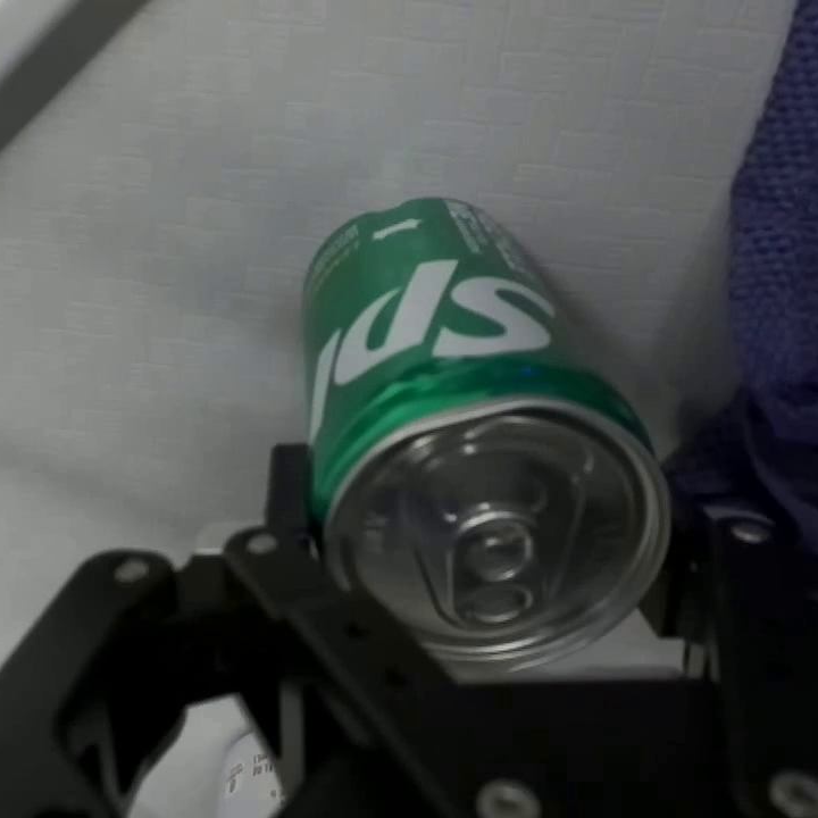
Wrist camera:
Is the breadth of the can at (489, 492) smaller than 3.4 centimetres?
No.
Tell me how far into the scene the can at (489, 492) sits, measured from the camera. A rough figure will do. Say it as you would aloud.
Thirteen centimetres.
